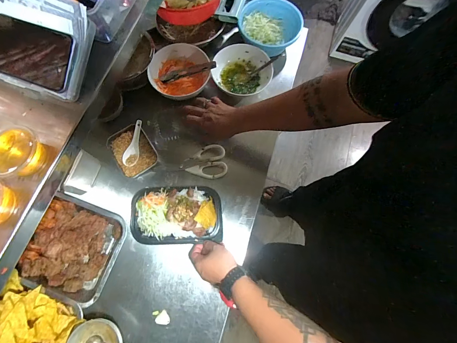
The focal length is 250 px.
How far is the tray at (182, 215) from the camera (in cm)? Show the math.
Edges: (130, 216), (222, 214)
Real size across the line of sight ≈ 22.6 cm
Size in pixels = sqrt((222 - 130)^2 + (216 - 214)^2) = 92 px
Distance from the camera = focal length * real size / size in pixels = 250 * 22.6 / 92 = 61.4 cm
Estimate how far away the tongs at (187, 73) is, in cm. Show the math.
Edges: (159, 79), (216, 64)
Real size across the line of sight ≈ 16.9 cm
Size in pixels = sqrt((216 - 159)^2 + (79 - 64)^2) = 59 px
Distance from the camera = focal length * real size / size in pixels = 250 * 16.9 / 59 = 71.6 cm
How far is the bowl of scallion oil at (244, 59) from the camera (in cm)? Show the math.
Edges: (211, 71), (273, 71)
Real size across the line of sight ≈ 18.4 cm
Size in pixels = 273 - 211 = 62 px
Distance from the camera = focal length * real size / size in pixels = 250 * 18.4 / 62 = 74.2 cm
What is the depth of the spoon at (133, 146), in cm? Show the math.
Edges: (141, 122), (124, 166)
Real size across the line of sight ≈ 13.0 cm
Size in pixels = sqrt((141 - 124)^2 + (166 - 122)^2) = 47 px
Distance from the camera = focal length * real size / size in pixels = 250 * 13.0 / 47 = 69.1 cm
